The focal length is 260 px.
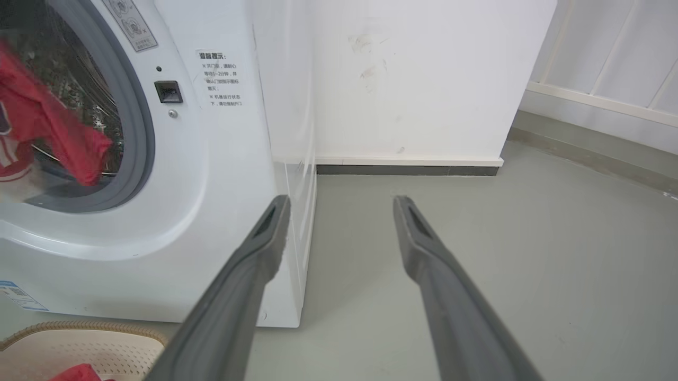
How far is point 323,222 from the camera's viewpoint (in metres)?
0.810

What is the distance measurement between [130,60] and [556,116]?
5.500 ft

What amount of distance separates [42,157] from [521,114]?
1.756m

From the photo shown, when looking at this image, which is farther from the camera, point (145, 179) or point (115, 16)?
point (145, 179)

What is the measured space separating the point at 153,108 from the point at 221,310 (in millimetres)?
295

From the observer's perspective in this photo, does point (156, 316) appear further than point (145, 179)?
Yes

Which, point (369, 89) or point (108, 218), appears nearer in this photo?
point (108, 218)

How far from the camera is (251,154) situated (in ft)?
0.932

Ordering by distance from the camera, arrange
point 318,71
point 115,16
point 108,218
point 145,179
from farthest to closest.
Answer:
1. point 318,71
2. point 108,218
3. point 145,179
4. point 115,16

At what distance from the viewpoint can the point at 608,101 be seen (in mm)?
1086

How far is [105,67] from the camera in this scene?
0.248 meters

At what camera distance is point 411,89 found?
0.827m

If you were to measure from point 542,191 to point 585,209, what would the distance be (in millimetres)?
130

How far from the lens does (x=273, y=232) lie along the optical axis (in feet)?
0.293

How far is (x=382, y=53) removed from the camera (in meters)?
0.773

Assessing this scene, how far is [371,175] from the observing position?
1017mm

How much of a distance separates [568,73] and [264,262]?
1.610m

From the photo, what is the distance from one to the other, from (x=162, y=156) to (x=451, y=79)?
2.655ft

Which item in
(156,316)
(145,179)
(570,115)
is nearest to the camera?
(145,179)

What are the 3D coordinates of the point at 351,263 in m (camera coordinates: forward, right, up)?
(0.680, 0.038, -0.198)

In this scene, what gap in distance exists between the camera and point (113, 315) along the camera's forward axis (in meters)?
0.515

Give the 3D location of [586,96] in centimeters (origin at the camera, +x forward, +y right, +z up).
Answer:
(113.8, 112.3, 41.0)

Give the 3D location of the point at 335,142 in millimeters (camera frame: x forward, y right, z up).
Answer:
(943, -7, 162)
